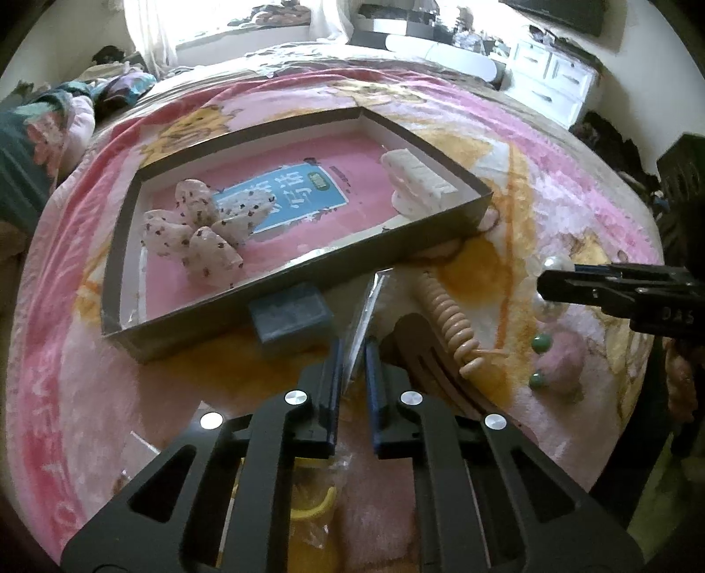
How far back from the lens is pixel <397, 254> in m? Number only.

0.186

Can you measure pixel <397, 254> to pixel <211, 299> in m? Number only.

0.123

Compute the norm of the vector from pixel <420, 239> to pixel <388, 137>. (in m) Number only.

0.177

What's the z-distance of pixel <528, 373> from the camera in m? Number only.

0.141

